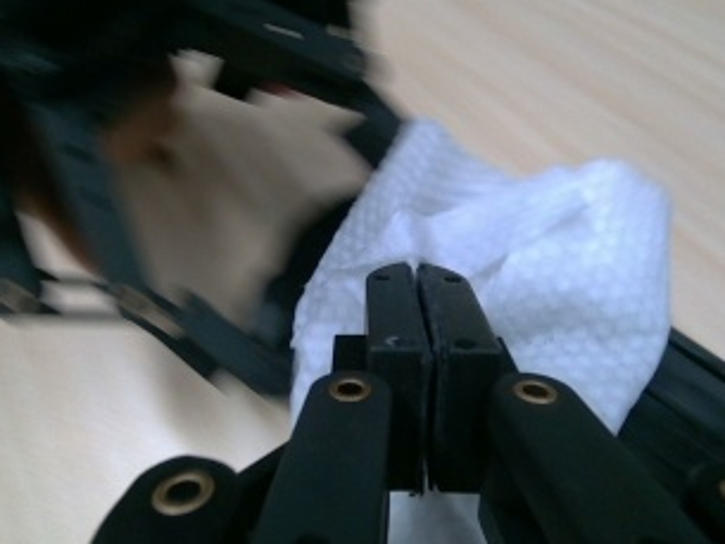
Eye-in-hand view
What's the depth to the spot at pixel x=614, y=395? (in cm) 9.2
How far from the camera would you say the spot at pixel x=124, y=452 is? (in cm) 14.0
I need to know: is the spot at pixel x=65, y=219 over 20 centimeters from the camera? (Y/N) N.
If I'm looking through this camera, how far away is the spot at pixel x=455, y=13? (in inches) 9.6
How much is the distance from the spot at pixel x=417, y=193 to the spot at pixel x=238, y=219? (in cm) 8.4
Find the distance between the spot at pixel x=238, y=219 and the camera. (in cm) 18.3
